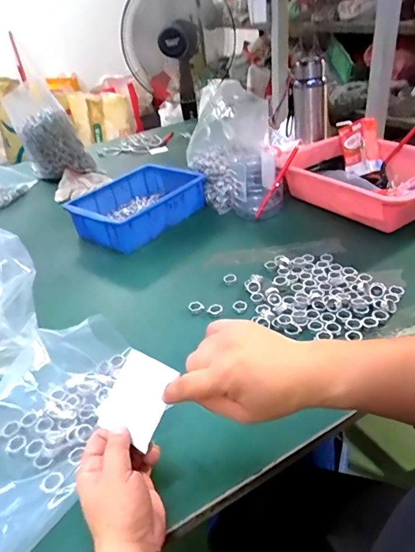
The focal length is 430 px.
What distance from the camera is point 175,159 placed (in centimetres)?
121.9

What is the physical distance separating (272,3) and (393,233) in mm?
613

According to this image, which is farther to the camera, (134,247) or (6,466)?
(134,247)

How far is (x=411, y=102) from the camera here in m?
2.024

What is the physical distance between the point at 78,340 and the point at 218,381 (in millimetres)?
180

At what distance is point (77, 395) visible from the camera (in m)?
0.490

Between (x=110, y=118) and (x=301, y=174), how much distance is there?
73.96 inches

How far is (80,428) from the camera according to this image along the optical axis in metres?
0.452

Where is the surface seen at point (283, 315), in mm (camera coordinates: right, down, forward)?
(100, 52, 563)

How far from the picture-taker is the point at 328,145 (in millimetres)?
912

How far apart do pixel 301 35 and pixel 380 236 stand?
190.9 cm

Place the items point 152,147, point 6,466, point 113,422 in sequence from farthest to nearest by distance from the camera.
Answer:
point 152,147 > point 6,466 > point 113,422

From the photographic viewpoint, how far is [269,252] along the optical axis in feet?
2.377

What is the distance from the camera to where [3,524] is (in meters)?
0.369

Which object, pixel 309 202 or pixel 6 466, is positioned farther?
pixel 309 202

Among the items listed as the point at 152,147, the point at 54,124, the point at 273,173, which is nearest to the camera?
the point at 273,173

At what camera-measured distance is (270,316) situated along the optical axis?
0.565 meters

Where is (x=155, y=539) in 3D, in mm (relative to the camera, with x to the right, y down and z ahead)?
(-40, 205, 332)

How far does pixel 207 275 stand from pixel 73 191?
1.594ft

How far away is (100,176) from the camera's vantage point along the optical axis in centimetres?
106.4

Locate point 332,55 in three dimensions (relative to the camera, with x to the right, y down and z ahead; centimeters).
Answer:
(64.0, -113.1, 218.9)

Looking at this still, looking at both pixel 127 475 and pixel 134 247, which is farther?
pixel 134 247

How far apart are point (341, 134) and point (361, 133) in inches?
2.35
